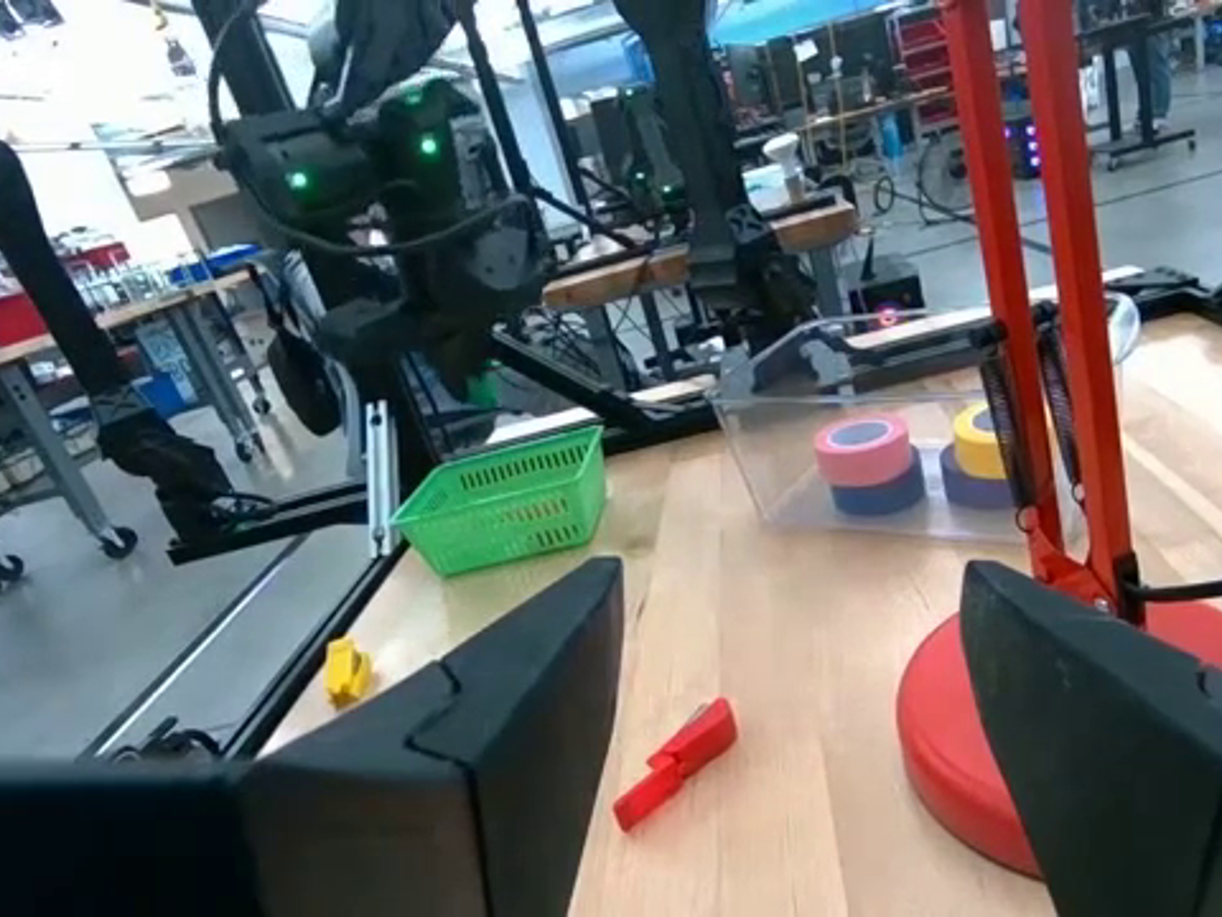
the pink tape roll at <864, 447> breadth	56 mm
the pink tape roll at <864, 447> depth value	476 mm
farther from lens, the green basket or the blue tape roll at <887, 497>	the green basket
